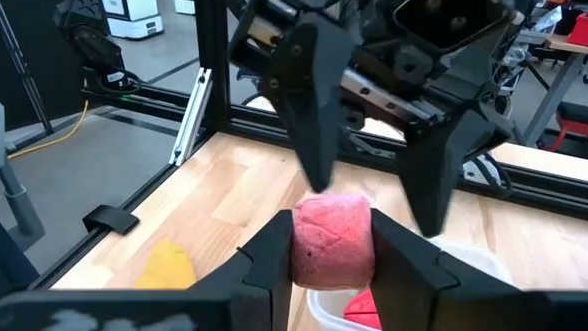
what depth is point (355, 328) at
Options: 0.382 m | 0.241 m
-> 0.241 m
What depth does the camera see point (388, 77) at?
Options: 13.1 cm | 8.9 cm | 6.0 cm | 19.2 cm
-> 19.2 cm
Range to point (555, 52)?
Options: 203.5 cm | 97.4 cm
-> 203.5 cm
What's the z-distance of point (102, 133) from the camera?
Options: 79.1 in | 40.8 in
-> 79.1 in
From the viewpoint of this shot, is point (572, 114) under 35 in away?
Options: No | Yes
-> No
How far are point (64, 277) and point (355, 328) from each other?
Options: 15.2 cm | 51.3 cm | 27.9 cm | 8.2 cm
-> 27.9 cm
